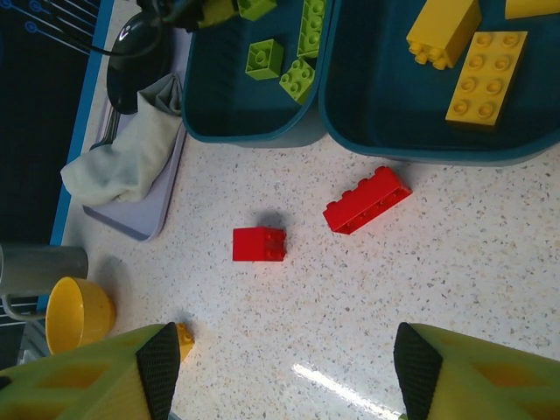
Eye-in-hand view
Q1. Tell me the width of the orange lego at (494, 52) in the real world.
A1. approximately 1.3 in

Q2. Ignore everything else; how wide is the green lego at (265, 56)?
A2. approximately 1.5 in

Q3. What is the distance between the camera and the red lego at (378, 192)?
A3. approximately 10.0 in

